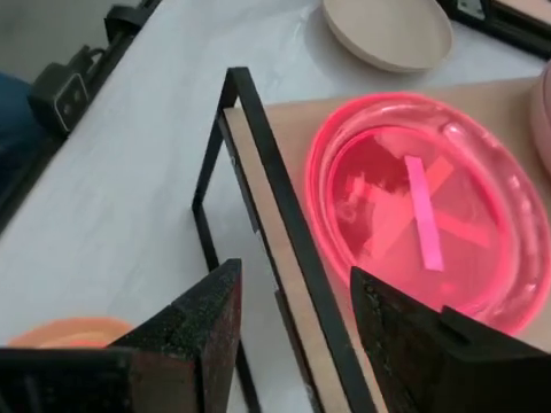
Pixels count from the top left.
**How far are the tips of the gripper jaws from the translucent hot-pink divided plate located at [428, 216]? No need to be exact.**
6 inches, roughly.

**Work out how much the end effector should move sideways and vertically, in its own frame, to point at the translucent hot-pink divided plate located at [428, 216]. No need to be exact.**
It's 4 inches right and 1 inch down.

